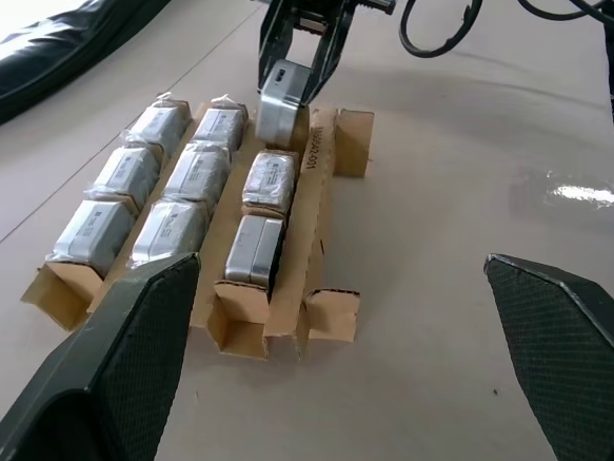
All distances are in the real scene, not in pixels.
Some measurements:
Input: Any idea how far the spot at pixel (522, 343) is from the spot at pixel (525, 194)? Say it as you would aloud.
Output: twenty-three centimetres
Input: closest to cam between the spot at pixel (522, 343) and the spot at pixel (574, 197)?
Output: the spot at pixel (522, 343)
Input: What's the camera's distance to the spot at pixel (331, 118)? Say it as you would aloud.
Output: twenty-nine centimetres
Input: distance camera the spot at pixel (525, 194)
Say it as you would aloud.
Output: twenty-nine centimetres
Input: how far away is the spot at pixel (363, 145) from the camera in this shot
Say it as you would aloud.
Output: twenty-nine centimetres
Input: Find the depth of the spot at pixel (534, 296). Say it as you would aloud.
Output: eight centimetres
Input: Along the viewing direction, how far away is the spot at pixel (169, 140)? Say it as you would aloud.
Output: twenty-eight centimetres
